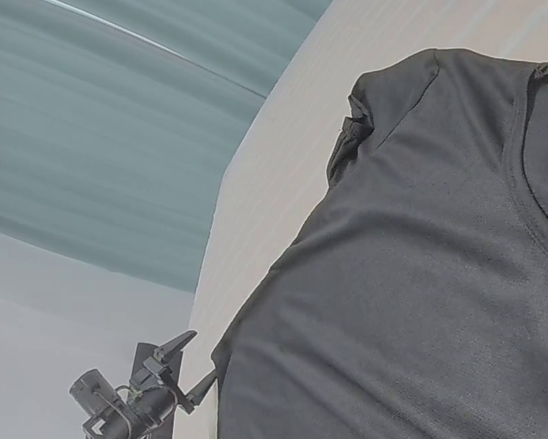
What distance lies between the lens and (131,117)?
1.851 metres

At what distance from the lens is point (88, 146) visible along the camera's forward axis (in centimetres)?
196.9

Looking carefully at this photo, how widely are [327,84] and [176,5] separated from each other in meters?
1.179

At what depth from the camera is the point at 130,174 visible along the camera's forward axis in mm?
2096

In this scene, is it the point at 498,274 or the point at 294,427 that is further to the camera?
the point at 294,427

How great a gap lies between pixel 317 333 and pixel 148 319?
2.450 m

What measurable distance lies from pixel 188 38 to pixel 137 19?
24.9cm

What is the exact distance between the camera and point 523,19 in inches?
8.37

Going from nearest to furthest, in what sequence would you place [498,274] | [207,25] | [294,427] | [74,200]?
[498,274] → [294,427] → [207,25] → [74,200]

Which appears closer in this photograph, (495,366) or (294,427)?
(495,366)

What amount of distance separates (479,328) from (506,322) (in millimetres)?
18

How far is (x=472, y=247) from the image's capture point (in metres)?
0.181

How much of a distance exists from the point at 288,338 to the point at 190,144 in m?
1.714

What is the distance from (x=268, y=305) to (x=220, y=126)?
60.38 inches

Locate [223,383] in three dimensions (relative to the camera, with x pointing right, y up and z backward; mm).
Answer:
(-92, -257, -544)

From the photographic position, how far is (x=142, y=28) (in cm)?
153.5

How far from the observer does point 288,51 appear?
1.552 metres

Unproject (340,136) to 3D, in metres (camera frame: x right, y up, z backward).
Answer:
(0.070, 0.091, -0.380)

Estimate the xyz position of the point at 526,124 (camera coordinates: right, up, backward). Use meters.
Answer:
(0.144, 0.062, -0.170)

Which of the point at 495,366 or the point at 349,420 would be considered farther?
the point at 349,420

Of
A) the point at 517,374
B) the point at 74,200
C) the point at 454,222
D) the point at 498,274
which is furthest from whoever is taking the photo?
the point at 74,200

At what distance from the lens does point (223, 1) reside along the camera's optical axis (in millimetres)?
1434

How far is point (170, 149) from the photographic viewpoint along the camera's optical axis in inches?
77.76
